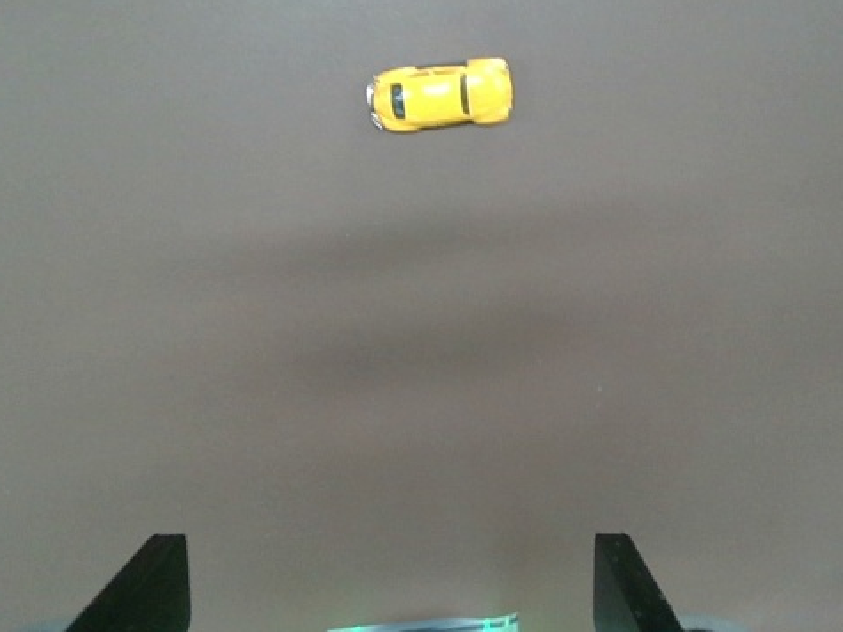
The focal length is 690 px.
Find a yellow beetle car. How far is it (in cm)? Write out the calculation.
Location: (472, 91)
Opposite edges: (368, 103), (511, 89)
Size in the image = sqrt((511 - 368)**2 + (103 - 89)**2) = 144 px
True size ~ 10.8 cm
Distance = focal length * true size / size in the image = 690 * 10.8 / 144 = 51.8 cm
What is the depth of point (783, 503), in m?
0.663
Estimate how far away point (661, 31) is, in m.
0.526
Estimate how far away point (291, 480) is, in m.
0.639
